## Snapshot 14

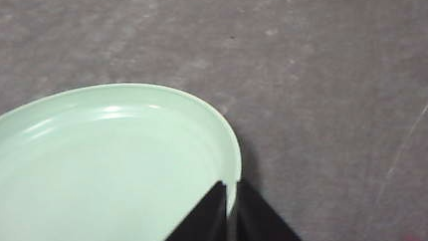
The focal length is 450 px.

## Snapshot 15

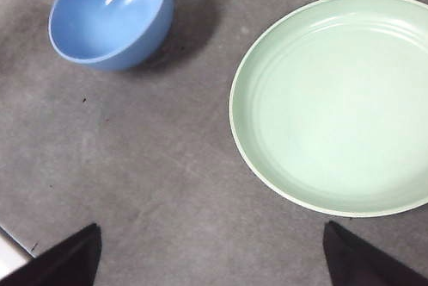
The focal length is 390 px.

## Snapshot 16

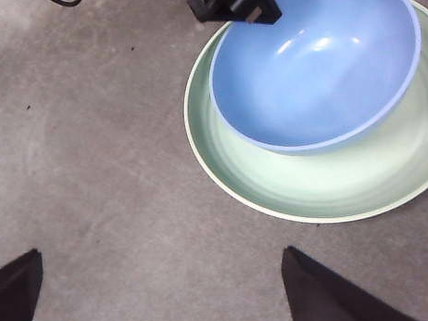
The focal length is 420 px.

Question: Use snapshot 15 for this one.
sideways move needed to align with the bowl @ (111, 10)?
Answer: 11.4 centimetres left.

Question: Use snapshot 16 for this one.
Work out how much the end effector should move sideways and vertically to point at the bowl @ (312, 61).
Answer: 11.8 centimetres right; 2.6 centimetres up.

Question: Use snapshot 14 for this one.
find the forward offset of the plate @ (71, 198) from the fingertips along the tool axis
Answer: Approximately 13.8 centimetres.

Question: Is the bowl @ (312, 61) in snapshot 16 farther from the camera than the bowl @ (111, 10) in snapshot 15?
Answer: No.

